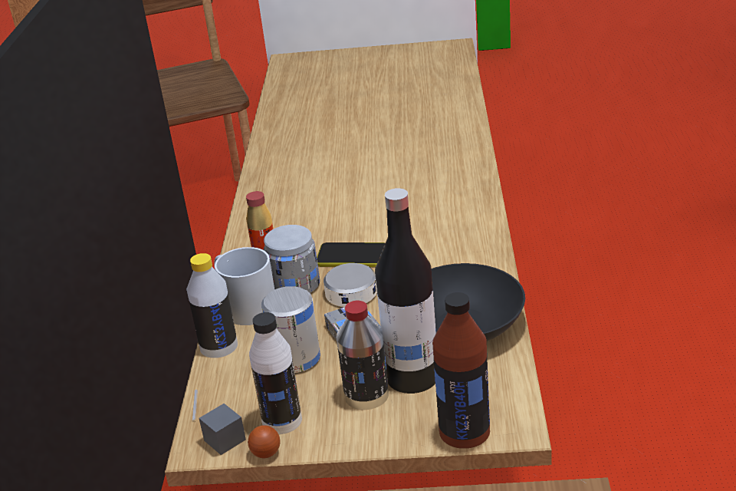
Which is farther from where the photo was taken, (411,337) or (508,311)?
(508,311)

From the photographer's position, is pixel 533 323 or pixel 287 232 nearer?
pixel 287 232

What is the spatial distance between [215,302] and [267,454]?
10.58 inches

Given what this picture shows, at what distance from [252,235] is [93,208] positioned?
1.678ft

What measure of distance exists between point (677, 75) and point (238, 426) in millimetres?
3235

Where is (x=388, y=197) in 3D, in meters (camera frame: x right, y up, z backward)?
(0.026, 0.061, -1.335)

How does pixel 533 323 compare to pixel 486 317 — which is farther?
pixel 533 323

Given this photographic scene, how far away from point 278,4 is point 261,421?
1398 mm

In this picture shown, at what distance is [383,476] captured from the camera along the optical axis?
2416 mm

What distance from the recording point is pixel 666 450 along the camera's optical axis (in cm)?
240.3

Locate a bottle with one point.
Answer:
(461,377)

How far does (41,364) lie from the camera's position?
1.766 m

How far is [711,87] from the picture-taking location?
4033 mm

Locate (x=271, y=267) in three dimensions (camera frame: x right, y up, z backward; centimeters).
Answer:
(-15.4, -3.5, -167.0)

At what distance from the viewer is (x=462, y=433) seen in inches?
53.12

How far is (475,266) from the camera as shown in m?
1.637

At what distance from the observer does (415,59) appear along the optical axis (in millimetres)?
2515

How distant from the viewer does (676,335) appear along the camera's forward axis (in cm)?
275.8
